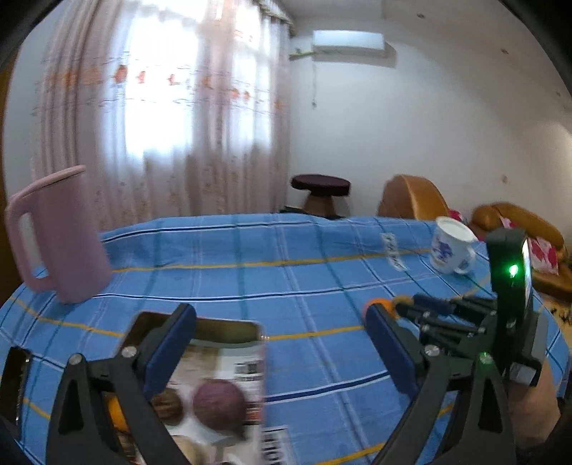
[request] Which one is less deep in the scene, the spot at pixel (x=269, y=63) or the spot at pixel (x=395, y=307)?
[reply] The spot at pixel (x=395, y=307).
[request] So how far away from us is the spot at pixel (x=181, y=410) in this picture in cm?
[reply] ~13.9 cm.
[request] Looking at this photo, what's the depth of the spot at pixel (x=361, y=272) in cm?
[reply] ~37.3 cm.
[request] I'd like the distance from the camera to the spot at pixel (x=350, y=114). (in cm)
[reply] ~204.2 cm.
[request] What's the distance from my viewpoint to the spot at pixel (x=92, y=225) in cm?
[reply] ~27.2 cm.
